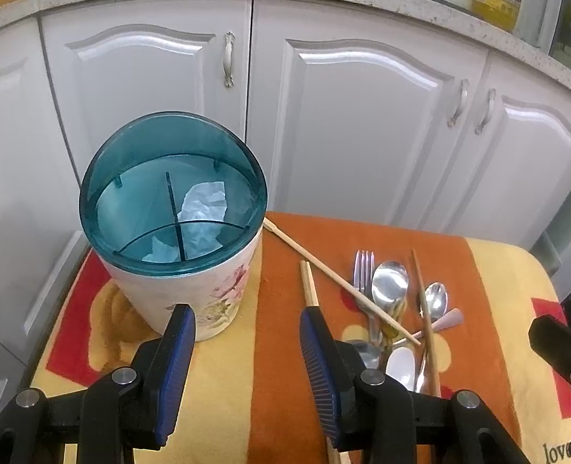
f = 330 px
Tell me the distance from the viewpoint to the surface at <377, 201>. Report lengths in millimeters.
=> Maybe 755 mm.
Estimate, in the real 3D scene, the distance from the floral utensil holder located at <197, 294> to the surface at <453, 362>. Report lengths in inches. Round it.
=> It's about 10 in.
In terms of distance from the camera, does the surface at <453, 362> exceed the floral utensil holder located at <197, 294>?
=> Yes
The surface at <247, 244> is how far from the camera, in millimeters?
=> Approximately 187 mm.
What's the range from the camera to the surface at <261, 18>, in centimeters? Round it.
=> 48 cm from the camera.
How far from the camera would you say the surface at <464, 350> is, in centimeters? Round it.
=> I'd say 28 cm.
